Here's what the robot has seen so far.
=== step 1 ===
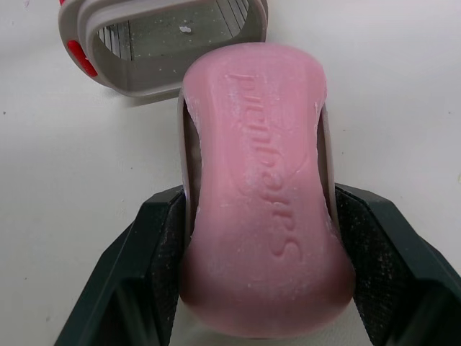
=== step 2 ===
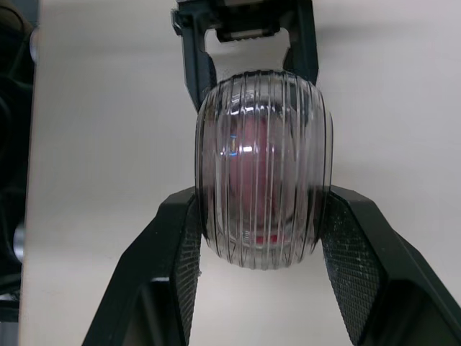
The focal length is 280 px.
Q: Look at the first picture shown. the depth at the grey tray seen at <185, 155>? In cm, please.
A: Roughly 9.2 centimeters from the viewpoint.
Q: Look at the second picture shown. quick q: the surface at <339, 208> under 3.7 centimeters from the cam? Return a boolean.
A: False
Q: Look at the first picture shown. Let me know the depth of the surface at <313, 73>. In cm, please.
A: Depth: 9.1 centimeters.
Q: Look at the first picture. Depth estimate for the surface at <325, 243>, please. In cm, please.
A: I'd say 7.2 centimeters.
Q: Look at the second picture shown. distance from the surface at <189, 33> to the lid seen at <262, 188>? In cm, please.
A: Around 11.5 centimeters, point to point.
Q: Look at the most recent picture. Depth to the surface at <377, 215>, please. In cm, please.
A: Roughly 7.0 centimeters.
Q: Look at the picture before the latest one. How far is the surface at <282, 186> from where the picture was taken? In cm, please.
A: Depth: 7.5 centimeters.
